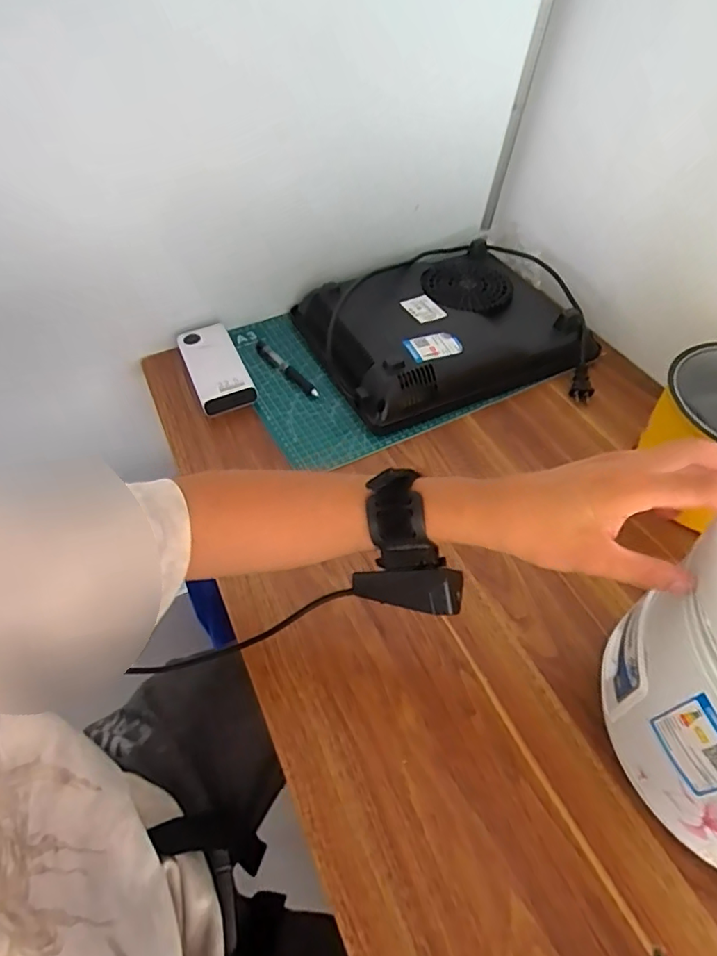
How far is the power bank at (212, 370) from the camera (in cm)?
70.2
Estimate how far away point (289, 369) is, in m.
0.710
